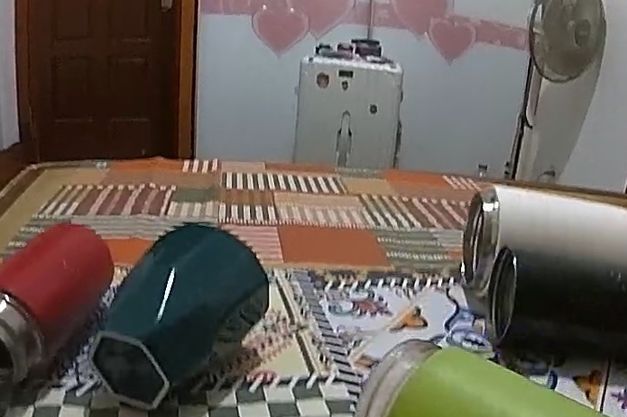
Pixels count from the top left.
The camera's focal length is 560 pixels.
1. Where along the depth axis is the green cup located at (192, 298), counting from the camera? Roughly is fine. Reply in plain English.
26 centimetres.
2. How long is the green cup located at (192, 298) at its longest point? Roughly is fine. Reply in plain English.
Approximately 10 centimetres.
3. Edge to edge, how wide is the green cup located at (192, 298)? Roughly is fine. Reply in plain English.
Approximately 6 centimetres.
